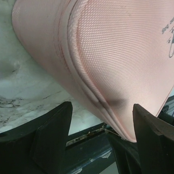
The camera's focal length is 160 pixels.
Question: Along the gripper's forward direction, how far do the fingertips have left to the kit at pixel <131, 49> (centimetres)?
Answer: 2.7 centimetres

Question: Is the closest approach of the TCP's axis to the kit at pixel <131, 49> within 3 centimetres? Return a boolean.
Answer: False

